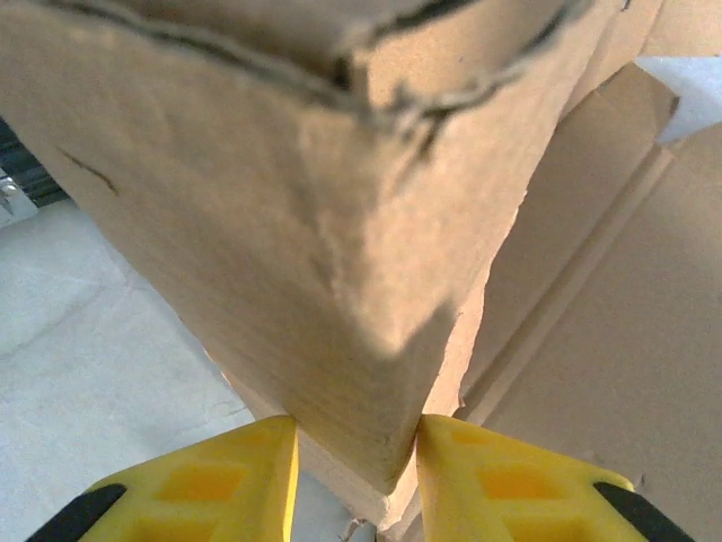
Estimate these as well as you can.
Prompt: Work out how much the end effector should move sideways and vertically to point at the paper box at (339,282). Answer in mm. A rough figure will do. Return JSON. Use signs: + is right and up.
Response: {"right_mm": -3, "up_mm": 49}

